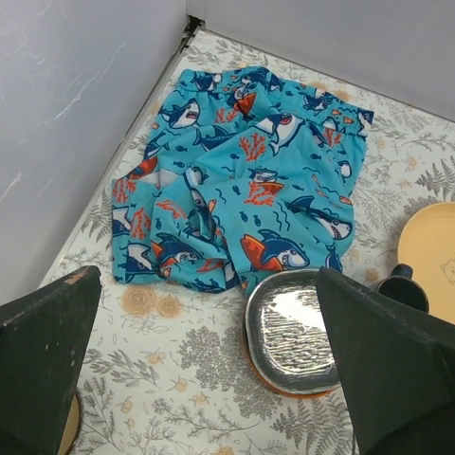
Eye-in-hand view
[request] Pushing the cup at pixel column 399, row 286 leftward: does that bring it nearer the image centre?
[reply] Yes.
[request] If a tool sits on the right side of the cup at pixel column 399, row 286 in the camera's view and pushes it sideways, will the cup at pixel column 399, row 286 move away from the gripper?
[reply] No.
